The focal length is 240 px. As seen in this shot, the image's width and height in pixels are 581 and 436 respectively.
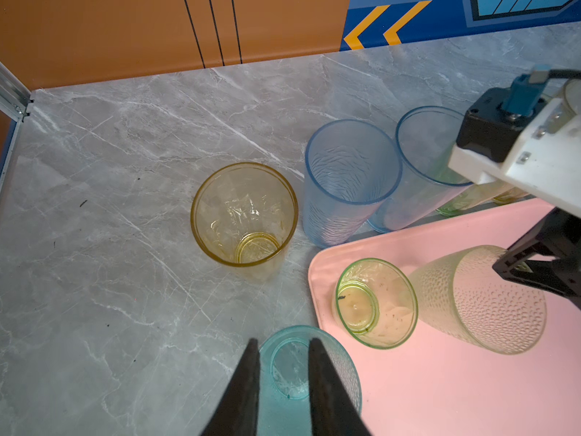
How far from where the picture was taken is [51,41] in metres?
0.383

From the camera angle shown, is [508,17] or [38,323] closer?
[38,323]

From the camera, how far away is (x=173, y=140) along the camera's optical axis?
0.380 m

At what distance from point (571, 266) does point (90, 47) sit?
0.631 m

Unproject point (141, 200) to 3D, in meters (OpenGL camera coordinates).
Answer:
(-0.211, 0.024, -0.341)

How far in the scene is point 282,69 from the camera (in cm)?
44.8

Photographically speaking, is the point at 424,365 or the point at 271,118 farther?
the point at 271,118

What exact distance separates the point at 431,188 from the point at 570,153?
0.275 feet

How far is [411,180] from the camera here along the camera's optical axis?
0.706 ft

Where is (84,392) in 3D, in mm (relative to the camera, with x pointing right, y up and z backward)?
(-218, -172, -256)

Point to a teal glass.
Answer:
(287, 377)

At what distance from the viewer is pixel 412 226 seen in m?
0.338

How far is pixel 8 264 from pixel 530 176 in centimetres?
52.5

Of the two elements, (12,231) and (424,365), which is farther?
(12,231)

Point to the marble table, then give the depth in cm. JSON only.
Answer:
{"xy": [115, 189], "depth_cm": 34.6}

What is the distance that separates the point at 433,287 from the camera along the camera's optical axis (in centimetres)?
22.3

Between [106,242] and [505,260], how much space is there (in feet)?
1.405

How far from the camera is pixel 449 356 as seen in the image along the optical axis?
0.279 m

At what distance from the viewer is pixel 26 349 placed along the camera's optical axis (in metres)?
0.269
